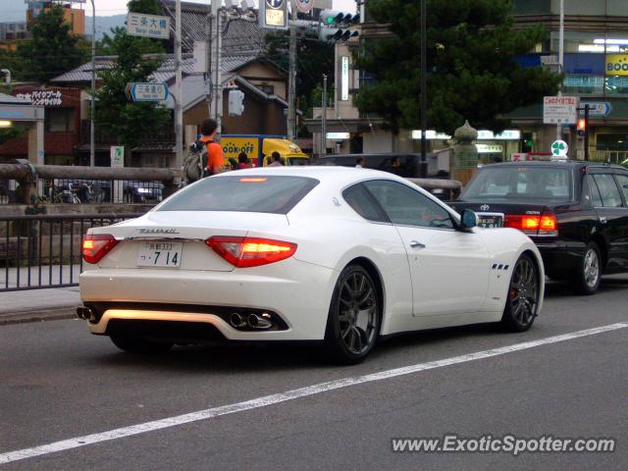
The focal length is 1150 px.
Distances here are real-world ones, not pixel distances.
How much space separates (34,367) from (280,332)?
1968 mm

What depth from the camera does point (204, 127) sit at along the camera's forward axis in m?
14.3

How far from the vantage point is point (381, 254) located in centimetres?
848

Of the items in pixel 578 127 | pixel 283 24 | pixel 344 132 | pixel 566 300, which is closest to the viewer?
pixel 566 300

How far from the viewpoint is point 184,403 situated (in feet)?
22.7

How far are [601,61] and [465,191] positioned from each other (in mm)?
37543

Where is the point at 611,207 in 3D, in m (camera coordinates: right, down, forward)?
(3.78, -0.36, 14.54)

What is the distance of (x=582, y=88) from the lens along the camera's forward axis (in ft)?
165

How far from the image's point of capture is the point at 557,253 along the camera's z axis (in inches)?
526

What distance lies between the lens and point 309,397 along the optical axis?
7.12m

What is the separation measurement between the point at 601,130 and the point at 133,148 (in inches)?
1150

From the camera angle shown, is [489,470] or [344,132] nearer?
[489,470]

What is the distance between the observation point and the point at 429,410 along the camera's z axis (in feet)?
22.4

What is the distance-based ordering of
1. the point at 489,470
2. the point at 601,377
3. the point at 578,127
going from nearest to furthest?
the point at 489,470 < the point at 601,377 < the point at 578,127

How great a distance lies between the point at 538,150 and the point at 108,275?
4476 centimetres

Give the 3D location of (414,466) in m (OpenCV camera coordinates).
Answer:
(0.49, 1.13, 5.62)

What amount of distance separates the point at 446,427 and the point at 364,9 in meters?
46.5

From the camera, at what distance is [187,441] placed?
235 inches

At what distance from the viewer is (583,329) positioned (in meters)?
10.6

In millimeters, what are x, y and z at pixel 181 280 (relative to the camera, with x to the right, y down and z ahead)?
(-899, 302, 7738)

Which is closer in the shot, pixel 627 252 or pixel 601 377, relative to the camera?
pixel 601 377

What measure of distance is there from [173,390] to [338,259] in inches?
58.4

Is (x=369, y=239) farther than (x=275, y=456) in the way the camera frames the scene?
Yes
